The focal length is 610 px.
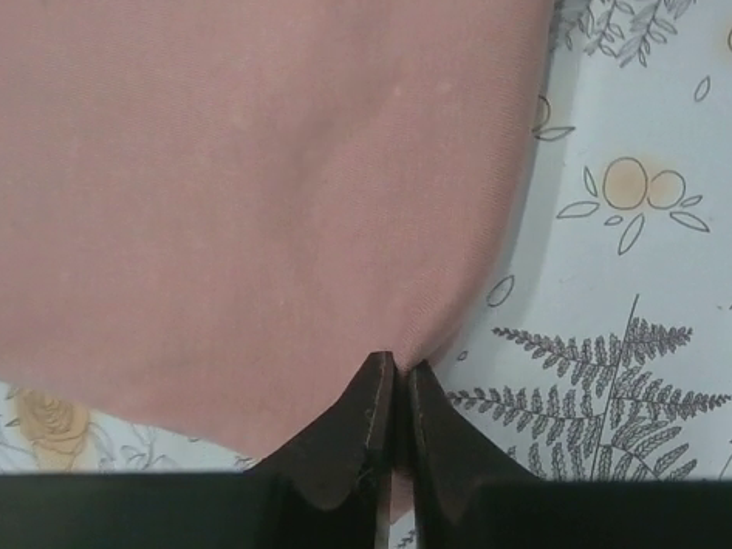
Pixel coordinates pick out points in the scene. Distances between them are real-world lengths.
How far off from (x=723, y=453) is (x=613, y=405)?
30 millimetres

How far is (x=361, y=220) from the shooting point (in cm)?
16.3

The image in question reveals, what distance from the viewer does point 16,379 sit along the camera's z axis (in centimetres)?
19.3

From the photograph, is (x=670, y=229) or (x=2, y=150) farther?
(x=2, y=150)

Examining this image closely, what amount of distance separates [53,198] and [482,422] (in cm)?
13.8

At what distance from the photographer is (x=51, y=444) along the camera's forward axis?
0.645ft

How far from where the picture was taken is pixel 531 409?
158 mm

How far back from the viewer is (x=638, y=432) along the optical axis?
152mm

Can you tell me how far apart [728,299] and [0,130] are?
0.205 meters

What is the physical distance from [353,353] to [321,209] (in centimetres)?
4.0

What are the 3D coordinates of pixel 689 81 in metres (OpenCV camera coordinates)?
(0.079, -0.047, 0.144)

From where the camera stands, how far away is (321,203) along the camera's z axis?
166mm

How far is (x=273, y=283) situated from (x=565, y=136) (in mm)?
87

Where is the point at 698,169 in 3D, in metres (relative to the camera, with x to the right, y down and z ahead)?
(0.082, -0.026, 0.144)

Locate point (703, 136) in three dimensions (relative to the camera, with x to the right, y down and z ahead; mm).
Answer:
(82, -34, 144)

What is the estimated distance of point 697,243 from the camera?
0.478 feet

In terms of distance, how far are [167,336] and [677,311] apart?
13.9cm

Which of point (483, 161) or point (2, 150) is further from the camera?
point (2, 150)

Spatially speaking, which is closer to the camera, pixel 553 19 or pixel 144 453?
pixel 553 19

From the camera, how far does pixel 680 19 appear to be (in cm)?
14.3

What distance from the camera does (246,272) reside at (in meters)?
0.172
